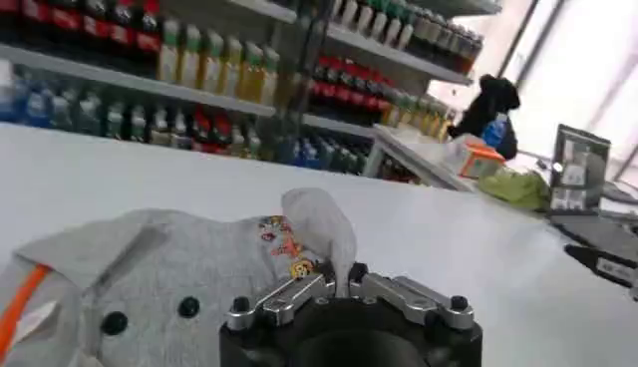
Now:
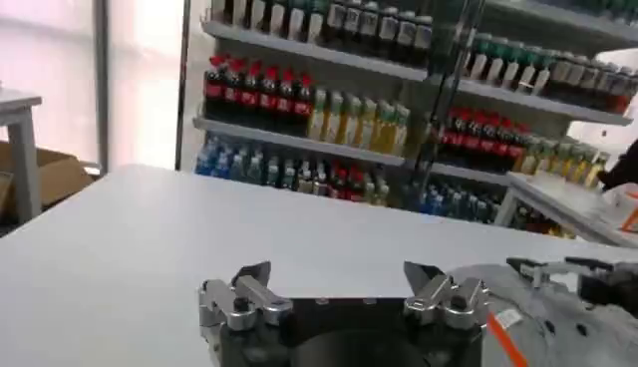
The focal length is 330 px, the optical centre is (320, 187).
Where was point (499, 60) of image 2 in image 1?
[368, 8]
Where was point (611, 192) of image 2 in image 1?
[454, 143]
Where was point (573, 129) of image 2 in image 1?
[431, 87]
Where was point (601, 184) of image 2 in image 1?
[449, 137]
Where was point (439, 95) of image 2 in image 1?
[307, 40]
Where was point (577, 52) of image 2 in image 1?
[436, 11]
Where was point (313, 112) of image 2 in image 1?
[162, 48]
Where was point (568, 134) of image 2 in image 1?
[428, 91]
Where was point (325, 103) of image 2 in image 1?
[178, 38]
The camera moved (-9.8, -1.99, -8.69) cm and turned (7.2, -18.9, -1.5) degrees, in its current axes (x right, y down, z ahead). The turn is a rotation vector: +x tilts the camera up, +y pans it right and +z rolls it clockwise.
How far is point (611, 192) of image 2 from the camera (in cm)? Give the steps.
Same point in image 1: (454, 143)
Lens distortion: small
With the camera's turn undone = (454, 143) rotated by (-7.2, 18.9, 1.5) degrees = (606, 186)
Parallax in y = 186 - 192 = -6 px, too small to triangulate
Estimated depth: about 96.0 cm
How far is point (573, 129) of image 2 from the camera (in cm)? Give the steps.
Same point in image 1: (431, 87)
Lens distortion: small
With the camera's turn undone = (431, 87) rotated by (-7.2, 18.9, 1.5) degrees = (569, 122)
Parallax in y = 122 - 129 = -7 px, too small to triangulate
Estimated depth: about 178.0 cm
